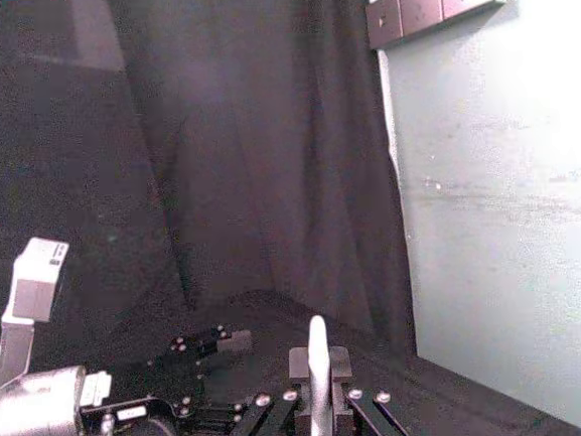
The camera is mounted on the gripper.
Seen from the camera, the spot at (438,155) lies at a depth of 31 inches.
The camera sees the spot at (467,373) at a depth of 33 inches.
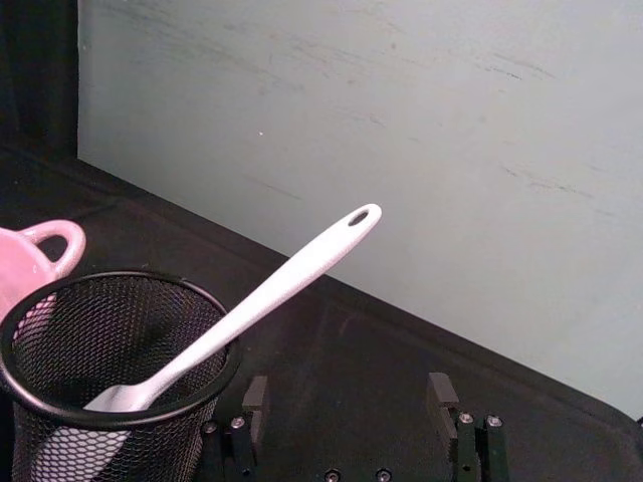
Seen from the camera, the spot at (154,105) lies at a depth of 31 inches.
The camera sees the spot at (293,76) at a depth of 27 inches.
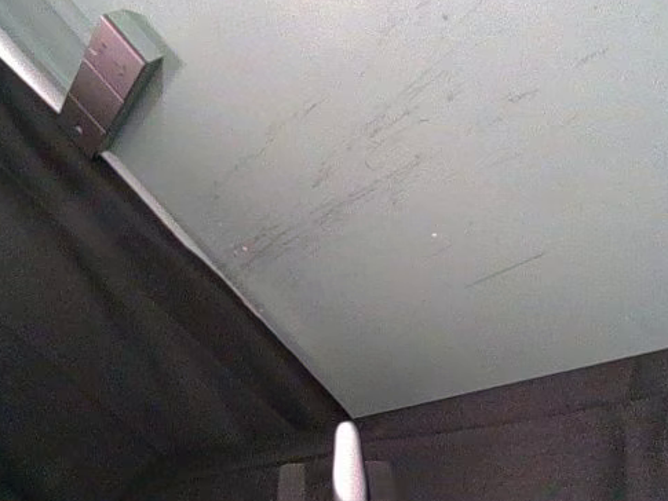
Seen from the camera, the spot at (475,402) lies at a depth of 17 inches.
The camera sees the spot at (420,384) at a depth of 37 inches.
